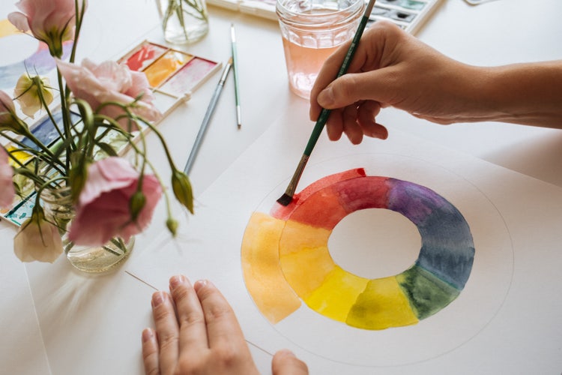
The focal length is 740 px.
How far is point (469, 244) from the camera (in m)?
0.58
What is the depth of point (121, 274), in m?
0.60
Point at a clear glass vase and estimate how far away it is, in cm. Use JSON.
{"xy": [81, 253], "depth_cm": 60.1}
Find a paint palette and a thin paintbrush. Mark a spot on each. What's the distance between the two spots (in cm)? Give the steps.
Paint palette: at (169, 68), depth ~ 76.7 cm
Thin paintbrush: at (207, 118), depth ~ 70.9 cm
Difference in the image plane ~ 7.3 cm
Depth difference = 76.7 - 70.9 = 5.8 cm
Distance = sqrt(difference in the image plane**2 + depth difference**2) = sqrt(7.3**2 + 5.8**2) = 9.3 cm
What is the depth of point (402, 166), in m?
0.65
